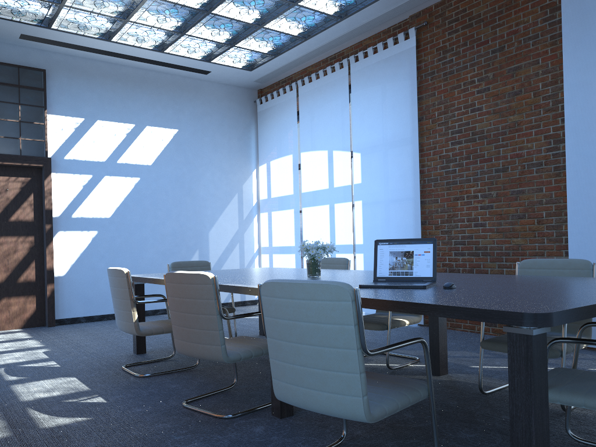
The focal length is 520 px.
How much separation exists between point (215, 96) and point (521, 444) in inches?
326

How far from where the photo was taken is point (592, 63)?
4.81m

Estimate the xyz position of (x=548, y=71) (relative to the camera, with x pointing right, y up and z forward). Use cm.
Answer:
(254, 175, 522)

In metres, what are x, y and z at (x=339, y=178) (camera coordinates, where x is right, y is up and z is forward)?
(0.61, 0.98, 7.73)

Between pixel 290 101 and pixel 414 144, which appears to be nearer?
pixel 414 144

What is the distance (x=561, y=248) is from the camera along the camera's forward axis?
16.9 feet

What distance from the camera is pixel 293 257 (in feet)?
28.5

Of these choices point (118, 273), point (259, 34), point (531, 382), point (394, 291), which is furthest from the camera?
point (259, 34)

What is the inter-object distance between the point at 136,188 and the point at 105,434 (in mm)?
5807

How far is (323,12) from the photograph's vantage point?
21.4ft

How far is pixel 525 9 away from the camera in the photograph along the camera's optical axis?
5405 millimetres

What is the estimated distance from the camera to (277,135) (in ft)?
29.5

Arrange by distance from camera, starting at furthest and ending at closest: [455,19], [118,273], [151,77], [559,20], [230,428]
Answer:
[151,77], [455,19], [559,20], [118,273], [230,428]

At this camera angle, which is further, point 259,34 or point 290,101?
point 290,101

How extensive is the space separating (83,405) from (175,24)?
513 cm

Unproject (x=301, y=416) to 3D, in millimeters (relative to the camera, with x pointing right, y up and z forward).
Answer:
(24, -1076, 3220)

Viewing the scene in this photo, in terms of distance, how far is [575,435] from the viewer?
2.79 meters

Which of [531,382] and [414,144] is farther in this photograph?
[414,144]

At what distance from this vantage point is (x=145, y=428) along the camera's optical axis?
3.08 metres

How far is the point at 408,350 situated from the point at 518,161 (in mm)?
2337

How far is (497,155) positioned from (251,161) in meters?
4.95

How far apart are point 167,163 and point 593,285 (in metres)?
7.08

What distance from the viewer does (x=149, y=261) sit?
27.4 feet
